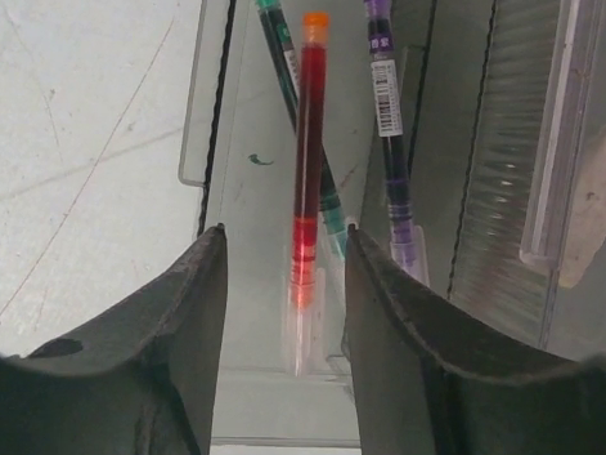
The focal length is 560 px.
How much lateral travel brings the tool tip in line with the purple pen? right 4.7 centimetres
How far to go forward till I'm level with the purple pen? 4.1 centimetres
